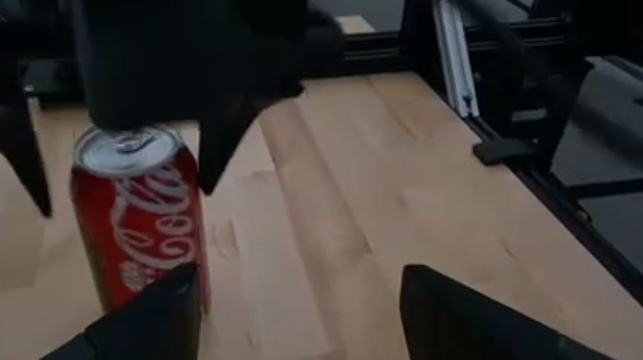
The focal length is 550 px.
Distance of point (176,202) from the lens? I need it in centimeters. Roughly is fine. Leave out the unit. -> 25
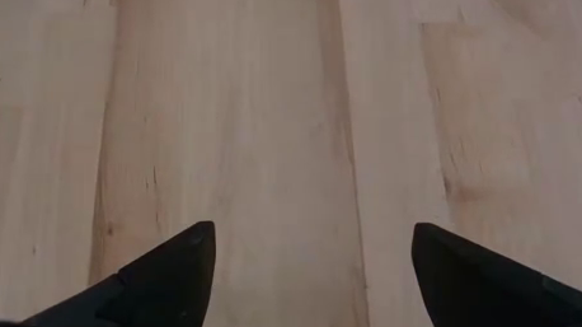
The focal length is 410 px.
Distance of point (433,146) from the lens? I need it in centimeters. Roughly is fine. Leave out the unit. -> 22
